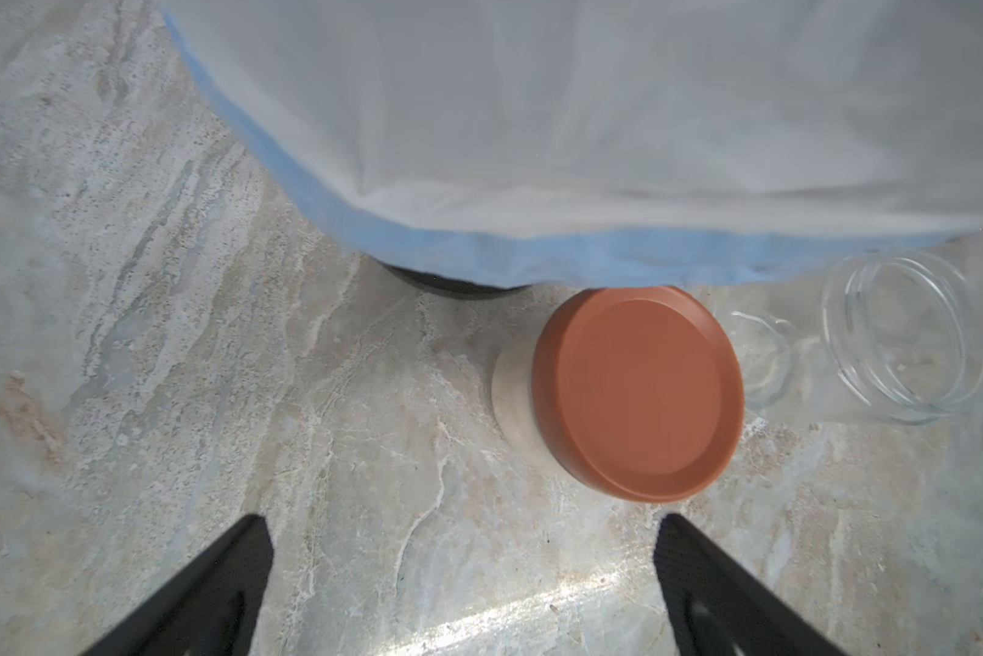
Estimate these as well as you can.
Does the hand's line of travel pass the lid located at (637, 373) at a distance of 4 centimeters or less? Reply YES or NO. NO
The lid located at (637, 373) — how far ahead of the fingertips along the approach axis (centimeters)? 7.0
